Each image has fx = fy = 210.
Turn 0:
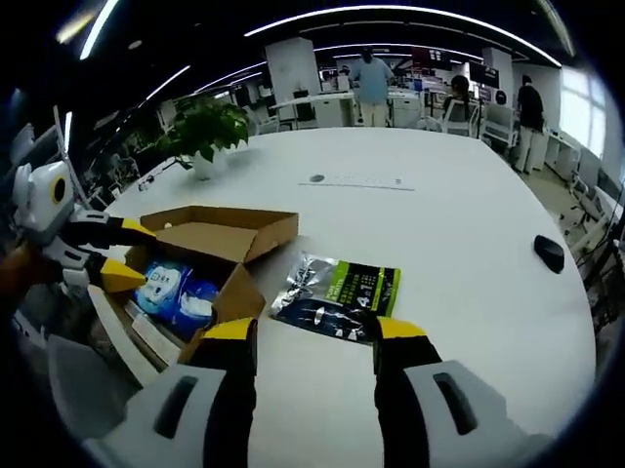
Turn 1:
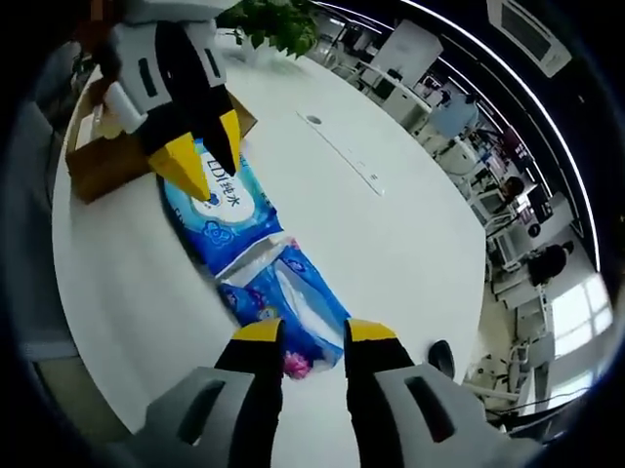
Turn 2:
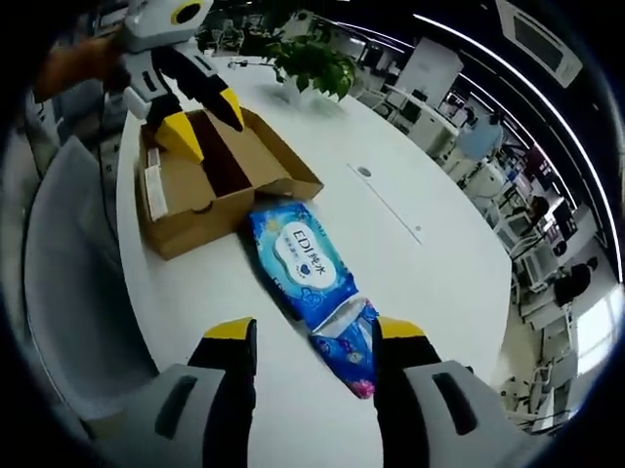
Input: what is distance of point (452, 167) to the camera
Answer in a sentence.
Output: It's about 2169 millimeters away.
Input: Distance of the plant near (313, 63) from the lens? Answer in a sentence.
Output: I'd say 534 millimeters.
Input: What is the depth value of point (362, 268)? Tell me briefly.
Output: About 361 millimeters from the camera.
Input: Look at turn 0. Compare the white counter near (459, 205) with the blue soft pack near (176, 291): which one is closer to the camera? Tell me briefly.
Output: Closer: the blue soft pack
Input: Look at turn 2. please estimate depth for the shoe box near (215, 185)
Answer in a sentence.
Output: Its depth is about 359 millimeters.
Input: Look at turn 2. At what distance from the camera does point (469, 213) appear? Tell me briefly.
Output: Depth: 686 millimeters.
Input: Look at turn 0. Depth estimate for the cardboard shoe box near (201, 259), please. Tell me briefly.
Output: Estimated at 256 millimeters.
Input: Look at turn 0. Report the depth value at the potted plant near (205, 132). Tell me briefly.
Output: About 569 millimeters.
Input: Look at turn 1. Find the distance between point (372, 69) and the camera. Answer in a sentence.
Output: Its depth is about 2533 millimeters.
